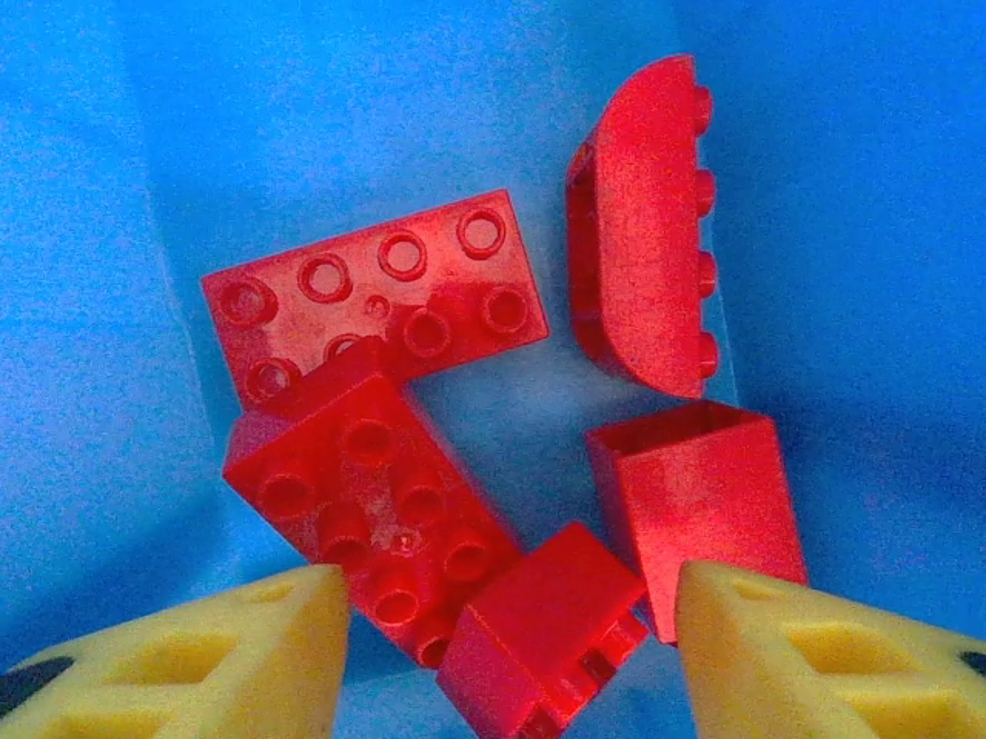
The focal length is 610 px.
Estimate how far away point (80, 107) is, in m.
0.111
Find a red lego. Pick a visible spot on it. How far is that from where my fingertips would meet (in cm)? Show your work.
Where the fingertips would meet: pixel (509, 597), depth ~ 9.3 cm
Red lego: pixel (638, 199), depth ~ 11.1 cm
Forward = object depth - fingertip depth = 11.1 - 9.3 = 1.8 cm
Right of the fingertips ~ 2.4 cm
Down from the fingertips ~ -6.7 cm
Total distance = sqrt(forward**2 + right**2 + down**2) = sqrt(1.8**2 + 2.4**2 + (-6.7)**2) = 7.3 cm
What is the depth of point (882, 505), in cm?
10.4
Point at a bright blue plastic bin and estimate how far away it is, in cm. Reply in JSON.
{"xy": [187, 139], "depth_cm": 13.3}
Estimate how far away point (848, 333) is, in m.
0.105
